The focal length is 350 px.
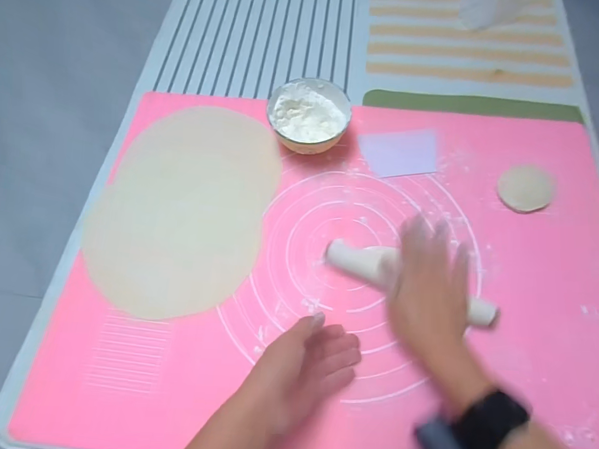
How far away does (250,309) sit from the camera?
44.1 cm

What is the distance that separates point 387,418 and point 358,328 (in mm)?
99

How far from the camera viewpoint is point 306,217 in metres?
0.491

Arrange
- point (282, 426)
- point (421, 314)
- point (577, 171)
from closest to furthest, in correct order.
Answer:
1. point (282, 426)
2. point (421, 314)
3. point (577, 171)

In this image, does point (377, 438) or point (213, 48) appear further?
point (213, 48)

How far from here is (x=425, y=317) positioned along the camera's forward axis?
1.211ft

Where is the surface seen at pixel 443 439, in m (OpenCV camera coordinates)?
(0.125, 0.187, 0.304)

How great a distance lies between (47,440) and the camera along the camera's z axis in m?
0.396

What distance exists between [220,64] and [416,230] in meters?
0.448

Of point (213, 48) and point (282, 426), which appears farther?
point (213, 48)

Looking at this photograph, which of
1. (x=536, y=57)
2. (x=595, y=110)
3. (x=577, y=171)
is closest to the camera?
(x=577, y=171)

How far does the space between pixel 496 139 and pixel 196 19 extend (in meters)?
0.567

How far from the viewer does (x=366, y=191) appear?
0.504 metres

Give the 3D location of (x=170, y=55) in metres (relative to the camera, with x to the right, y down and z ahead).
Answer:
(-0.228, -0.301, 0.633)

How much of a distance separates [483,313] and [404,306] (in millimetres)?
100

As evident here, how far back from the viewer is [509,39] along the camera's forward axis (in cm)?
60.7

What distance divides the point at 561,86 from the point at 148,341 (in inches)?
28.59

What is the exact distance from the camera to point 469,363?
34.1cm

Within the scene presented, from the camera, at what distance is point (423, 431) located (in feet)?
1.026

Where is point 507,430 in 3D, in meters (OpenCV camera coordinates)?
(0.175, 0.173, 0.294)

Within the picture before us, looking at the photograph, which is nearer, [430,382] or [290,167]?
[430,382]

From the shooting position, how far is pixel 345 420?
1.252 ft

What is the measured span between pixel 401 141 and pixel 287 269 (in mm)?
267
